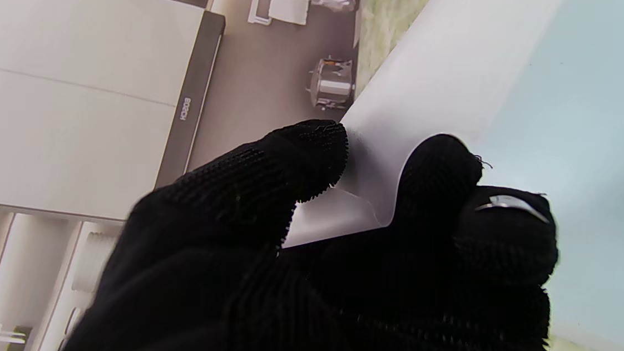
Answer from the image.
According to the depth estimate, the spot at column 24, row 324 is 53 centimetres from the camera.
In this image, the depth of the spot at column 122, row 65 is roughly 60 centimetres.
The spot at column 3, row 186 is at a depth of 54 centimetres.
